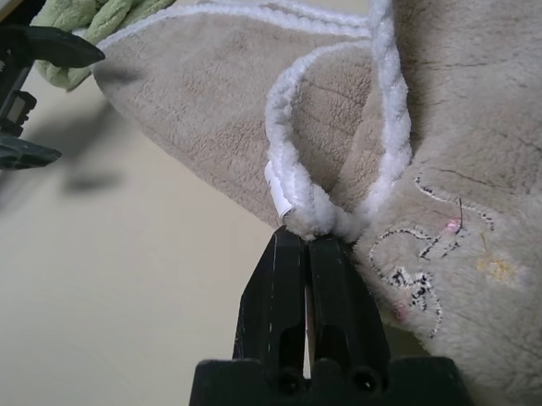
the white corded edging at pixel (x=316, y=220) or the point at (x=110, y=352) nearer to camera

The white corded edging at pixel (x=316, y=220) is in front.

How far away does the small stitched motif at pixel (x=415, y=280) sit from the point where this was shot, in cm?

It's roughly 10.1 centimeters from the lens.

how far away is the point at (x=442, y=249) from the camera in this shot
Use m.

The depth is 0.103 meters.

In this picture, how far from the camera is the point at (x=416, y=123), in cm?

It's roughly 13.8 centimeters from the lens.

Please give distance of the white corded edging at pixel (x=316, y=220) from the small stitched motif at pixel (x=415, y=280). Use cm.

About 3.3 centimeters apart.

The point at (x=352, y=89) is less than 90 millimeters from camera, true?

no

